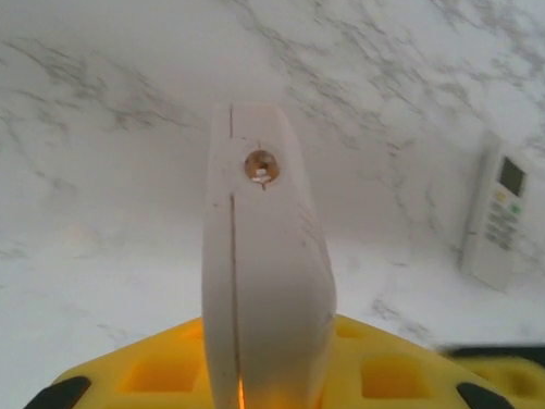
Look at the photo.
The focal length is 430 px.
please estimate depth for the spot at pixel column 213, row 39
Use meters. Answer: 0.263 m from the camera.
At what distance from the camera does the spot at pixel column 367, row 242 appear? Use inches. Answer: The spot at pixel column 367, row 242 sits about 12.6 in away.
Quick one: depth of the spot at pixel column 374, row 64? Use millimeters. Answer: The camera is 331 mm from the spot at pixel column 374, row 64.
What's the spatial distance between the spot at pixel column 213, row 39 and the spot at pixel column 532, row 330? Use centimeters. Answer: I get 40.5 cm.
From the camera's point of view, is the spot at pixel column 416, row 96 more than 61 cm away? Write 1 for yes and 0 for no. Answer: 0
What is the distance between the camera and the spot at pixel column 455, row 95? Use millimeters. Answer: I'd say 378 mm.
